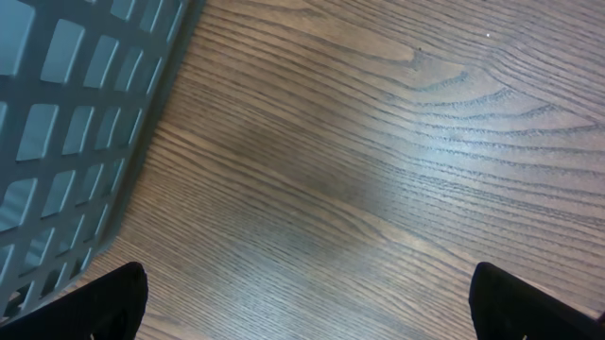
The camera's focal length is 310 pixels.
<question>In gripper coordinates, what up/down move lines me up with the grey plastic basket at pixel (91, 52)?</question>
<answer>0.059 metres up</answer>
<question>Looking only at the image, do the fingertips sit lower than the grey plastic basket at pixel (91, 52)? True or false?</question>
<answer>true</answer>
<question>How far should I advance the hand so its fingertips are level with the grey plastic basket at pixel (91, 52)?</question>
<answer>~0.081 metres</answer>
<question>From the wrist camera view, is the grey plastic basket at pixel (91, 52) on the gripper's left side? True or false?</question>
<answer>true</answer>
